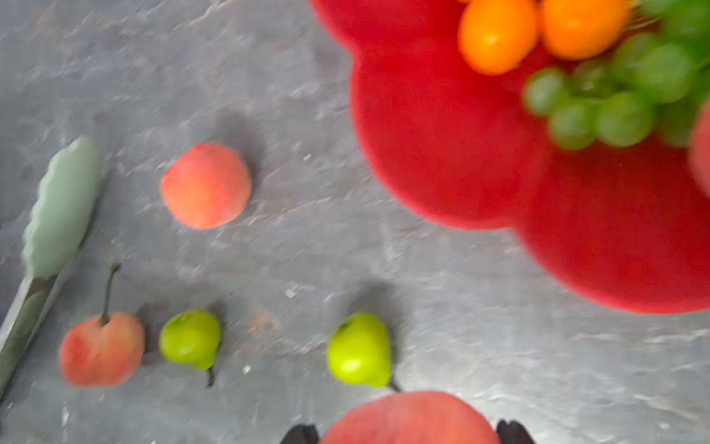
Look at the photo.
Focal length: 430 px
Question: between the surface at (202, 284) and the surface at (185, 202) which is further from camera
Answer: surface at (202, 284)

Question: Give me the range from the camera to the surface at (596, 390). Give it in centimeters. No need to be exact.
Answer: 18

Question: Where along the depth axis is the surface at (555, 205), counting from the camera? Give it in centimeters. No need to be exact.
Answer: 15

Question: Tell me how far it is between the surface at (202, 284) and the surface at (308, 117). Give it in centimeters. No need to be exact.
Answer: 12

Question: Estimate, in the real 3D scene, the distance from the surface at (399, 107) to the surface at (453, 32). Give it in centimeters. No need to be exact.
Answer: 5

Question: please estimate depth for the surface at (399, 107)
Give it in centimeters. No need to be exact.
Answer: 17

